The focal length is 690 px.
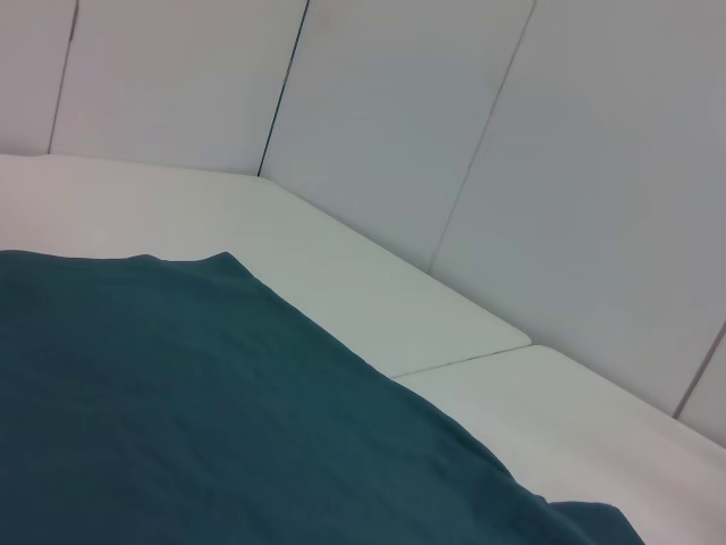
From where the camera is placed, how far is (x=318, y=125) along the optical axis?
112.5 cm

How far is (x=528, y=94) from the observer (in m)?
0.904

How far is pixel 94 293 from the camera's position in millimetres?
594

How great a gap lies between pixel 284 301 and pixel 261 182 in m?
0.495

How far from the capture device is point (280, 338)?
0.639m

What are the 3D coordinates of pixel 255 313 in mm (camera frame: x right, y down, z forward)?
(-96, 36, 668)

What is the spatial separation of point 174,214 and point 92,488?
52.4 centimetres

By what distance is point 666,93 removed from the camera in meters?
0.803

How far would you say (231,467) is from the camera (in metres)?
0.448

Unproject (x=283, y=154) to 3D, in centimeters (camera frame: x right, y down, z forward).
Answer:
(-12.3, -20.8, 117.7)

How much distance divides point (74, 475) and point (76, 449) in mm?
23

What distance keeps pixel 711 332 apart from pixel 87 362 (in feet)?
2.169

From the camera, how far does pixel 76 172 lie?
884mm

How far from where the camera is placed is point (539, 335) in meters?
0.912

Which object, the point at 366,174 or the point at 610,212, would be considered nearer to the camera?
the point at 610,212

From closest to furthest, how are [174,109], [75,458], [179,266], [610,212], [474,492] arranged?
[75,458]
[474,492]
[179,266]
[610,212]
[174,109]

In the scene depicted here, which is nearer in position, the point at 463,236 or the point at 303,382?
the point at 303,382

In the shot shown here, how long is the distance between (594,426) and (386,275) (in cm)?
34.2

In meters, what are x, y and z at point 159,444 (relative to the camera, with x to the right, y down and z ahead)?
(-0.125, 0.107, 0.445)

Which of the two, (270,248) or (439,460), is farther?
(270,248)

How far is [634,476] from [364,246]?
0.514m

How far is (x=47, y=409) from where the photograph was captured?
1.445ft

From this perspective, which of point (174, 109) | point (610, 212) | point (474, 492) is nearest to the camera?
point (474, 492)
